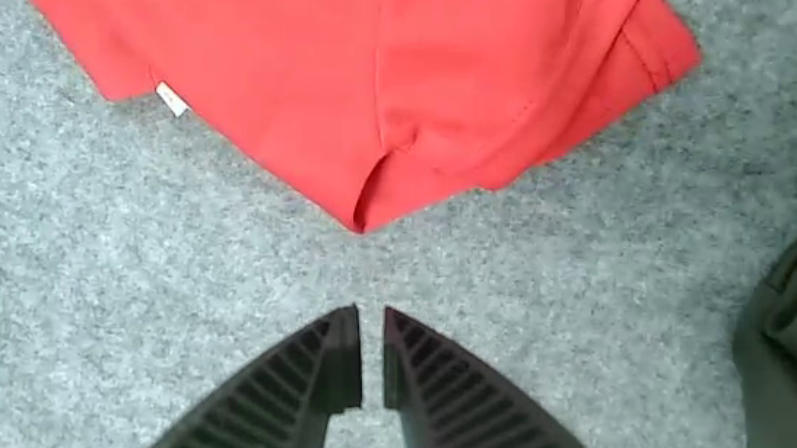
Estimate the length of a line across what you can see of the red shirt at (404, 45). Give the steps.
Physical size: about 22.8 cm
Opposite edges: (69, 45), (694, 45)
Size in pixels = 694 - 69 = 625 px
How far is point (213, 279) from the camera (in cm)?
26.6
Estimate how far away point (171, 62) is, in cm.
21.9
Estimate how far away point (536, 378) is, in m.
0.25
